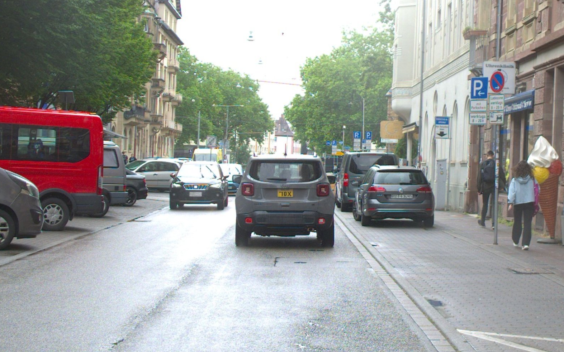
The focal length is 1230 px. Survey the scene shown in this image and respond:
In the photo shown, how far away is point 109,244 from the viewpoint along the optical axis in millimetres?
22359

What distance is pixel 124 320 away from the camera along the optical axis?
11.8 m

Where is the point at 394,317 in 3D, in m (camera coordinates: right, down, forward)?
(1.10, 1.38, 11.96)

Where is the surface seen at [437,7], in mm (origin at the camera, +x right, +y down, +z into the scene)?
(6703, -7233, 52855)

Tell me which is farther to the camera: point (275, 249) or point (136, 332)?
point (275, 249)

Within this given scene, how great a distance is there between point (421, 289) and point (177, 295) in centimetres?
294

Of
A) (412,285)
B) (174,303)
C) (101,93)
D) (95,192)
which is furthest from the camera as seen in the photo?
(101,93)

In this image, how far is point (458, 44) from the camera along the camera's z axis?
1806 inches

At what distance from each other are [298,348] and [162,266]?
763 cm

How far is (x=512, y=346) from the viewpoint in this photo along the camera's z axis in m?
10.2

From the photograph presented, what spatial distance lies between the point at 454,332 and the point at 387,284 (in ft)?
14.1

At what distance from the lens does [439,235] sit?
25758 millimetres

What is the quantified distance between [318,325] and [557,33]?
16.8m

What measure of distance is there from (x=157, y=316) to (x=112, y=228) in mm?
14755

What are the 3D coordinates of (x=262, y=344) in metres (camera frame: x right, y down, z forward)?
(-0.16, 1.39, 10.21)

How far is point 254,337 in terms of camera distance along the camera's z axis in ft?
35.1

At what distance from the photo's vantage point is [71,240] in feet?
73.6

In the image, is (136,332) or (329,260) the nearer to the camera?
(136,332)

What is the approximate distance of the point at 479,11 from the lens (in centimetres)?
4020

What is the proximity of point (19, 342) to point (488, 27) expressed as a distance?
2836 centimetres

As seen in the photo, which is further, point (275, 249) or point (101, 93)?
point (101, 93)

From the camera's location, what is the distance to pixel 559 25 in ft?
87.2

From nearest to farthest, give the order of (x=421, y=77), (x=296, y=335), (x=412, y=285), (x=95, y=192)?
(x=296, y=335)
(x=412, y=285)
(x=95, y=192)
(x=421, y=77)
